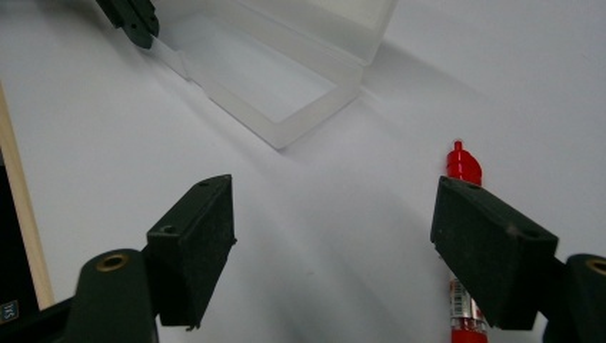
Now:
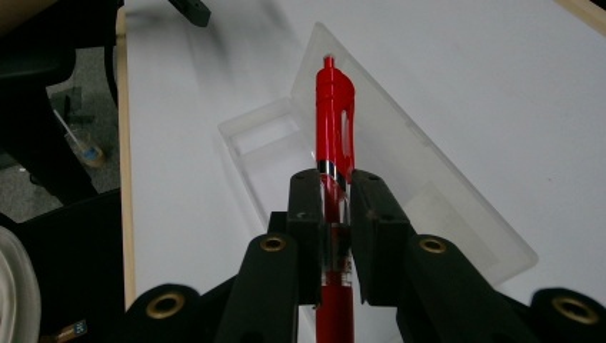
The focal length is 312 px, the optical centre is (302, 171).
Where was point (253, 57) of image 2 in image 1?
out of view
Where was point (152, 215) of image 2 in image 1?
[33, 94]
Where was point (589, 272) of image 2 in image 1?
[481, 37]
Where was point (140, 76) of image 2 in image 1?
out of view
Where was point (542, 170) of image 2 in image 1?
out of view
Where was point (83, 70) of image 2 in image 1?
out of view
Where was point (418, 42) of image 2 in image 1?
out of view
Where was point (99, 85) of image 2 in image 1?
out of view
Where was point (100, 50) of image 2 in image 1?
out of view
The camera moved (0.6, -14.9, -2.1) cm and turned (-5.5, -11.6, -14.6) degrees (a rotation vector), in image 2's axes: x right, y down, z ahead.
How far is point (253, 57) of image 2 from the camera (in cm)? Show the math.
In image 1: out of view, so can't triangulate
Depth: about 34.9 cm
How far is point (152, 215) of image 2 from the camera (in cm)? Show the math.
In image 1: (33, 94)
Lens distortion: small
Without the rotation = (33, 94) rotated by (5.5, 11.6, 14.6) degrees = (148, 21)
Shift in y = 21 - 215 = -194 px
Pixels from centre = 21 - 171 = -150 px
Depth = (focal length * move down - pixels from centre * move ahead) / shift = (312 * (-14.9) - (-150) * (-2.1)) / (-194) = (-4648.8 - 315) / (-194) = -4963.8 / (-194) = 25.6 cm
